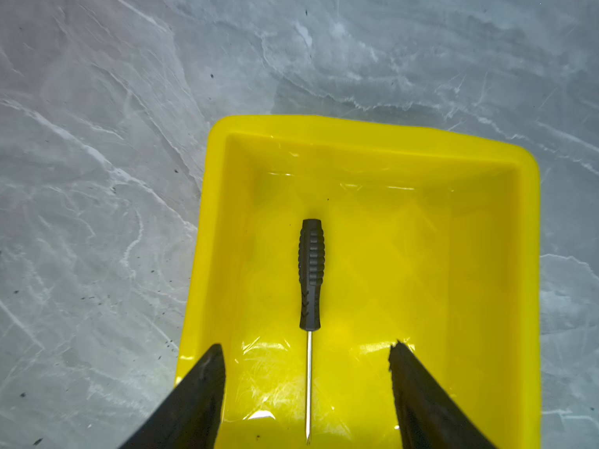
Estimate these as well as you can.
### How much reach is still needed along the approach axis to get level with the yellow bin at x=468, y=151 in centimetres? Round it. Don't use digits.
eight centimetres

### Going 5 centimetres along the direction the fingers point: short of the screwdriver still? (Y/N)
Y

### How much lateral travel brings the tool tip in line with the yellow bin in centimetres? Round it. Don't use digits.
right eight centimetres

